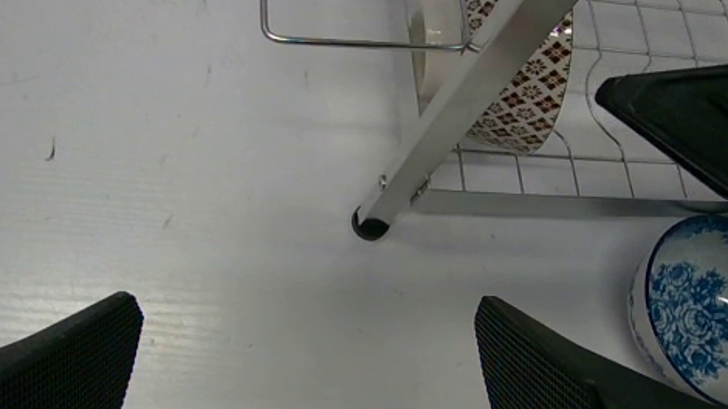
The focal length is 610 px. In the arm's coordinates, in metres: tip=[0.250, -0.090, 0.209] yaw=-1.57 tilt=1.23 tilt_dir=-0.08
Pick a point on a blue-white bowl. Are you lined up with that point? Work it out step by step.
Blue-white bowl: pixel (722, 309)
Going straight down, the gripper lands at: (238, 384)
Gap right in the picture ≈ 0.308 m
Gap up in the picture ≈ 0.056 m
Picture right, in the arm's axes = (cos(yaw), sin(yaw)) = (cos(-1.57), sin(-1.57)) = (0.001, -1.000)
Picture up, in the arm's axes = (-sin(yaw), cos(yaw)) = (1.000, 0.001)
Move = gap right * picture right + gap up * picture up = 0.308 * (0.001, -1.000) + 0.056 * (1.000, 0.001) = (0.056, -0.308) m
Target = tip + move = (0.250, -0.090) + (0.056, -0.308) = (0.306, -0.398) m
Distance to move = sqrt(0.056^2 + (-0.308)^2) = 0.313 m
Lined up (within 0.02 m)? 0.313 >= 0.02, so no
